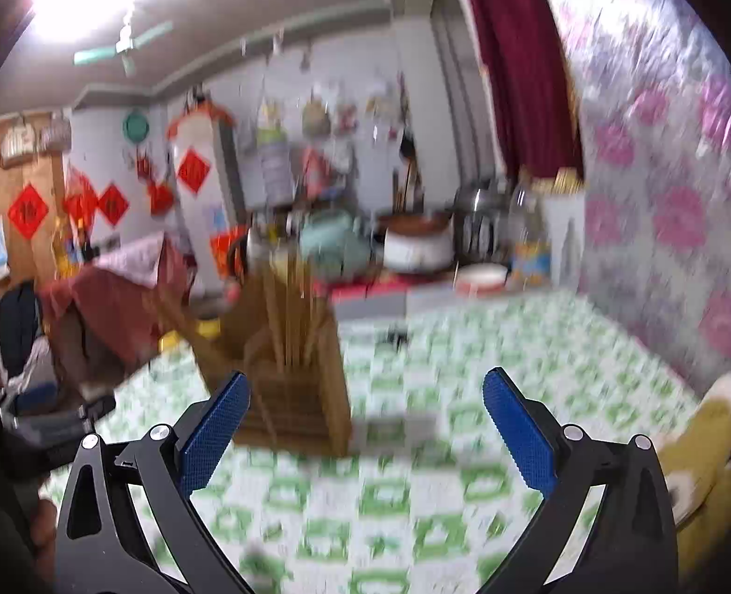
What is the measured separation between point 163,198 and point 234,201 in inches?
35.98

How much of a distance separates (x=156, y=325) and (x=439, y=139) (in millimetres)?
2390

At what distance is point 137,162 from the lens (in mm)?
1967

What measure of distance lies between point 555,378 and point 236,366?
380mm

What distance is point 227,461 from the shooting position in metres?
0.265

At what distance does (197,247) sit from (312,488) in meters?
2.707

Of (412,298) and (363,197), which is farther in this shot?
(363,197)

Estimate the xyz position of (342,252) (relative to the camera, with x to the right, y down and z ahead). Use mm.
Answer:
(-69, -132, 840)

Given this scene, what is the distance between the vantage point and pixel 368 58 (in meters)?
1.769

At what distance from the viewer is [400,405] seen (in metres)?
0.337

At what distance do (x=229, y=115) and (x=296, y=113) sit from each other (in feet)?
2.224

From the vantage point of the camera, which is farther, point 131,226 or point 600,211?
point 131,226

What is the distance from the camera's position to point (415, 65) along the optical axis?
1.631 m

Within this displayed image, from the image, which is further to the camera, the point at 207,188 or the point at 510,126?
the point at 207,188

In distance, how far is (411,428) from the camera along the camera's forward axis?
0.970 ft

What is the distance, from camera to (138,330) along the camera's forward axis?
4.404ft

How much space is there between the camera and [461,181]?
199.2 cm

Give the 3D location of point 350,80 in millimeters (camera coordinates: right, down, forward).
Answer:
(-127, -1792, 1881)

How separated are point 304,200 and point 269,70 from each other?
4.615 feet

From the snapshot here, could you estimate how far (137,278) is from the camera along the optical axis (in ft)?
4.298

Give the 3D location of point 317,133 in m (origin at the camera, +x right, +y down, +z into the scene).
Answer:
(-0.395, -1.342, 2.073)

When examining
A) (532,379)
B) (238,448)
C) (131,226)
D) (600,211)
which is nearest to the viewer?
(238,448)

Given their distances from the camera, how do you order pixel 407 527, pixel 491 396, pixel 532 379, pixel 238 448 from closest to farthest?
1. pixel 491 396
2. pixel 407 527
3. pixel 238 448
4. pixel 532 379
